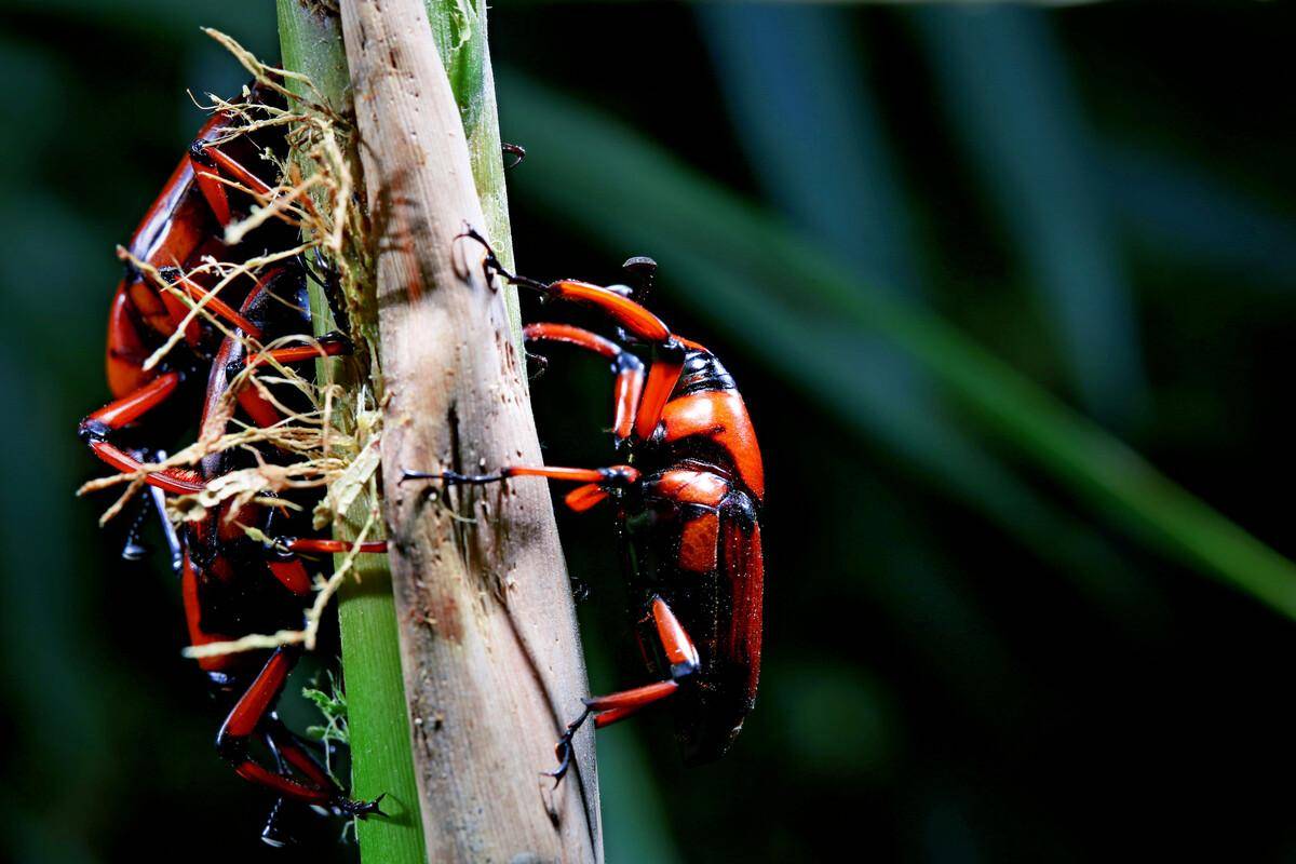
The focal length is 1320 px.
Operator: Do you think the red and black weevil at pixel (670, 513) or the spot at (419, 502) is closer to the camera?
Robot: The spot at (419, 502)
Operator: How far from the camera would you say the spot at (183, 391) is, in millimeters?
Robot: 83 mm
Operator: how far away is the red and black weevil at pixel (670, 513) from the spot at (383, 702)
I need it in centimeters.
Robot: 3 cm
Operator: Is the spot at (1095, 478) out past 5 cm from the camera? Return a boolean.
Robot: True
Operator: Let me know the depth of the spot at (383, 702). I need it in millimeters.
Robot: 56 mm
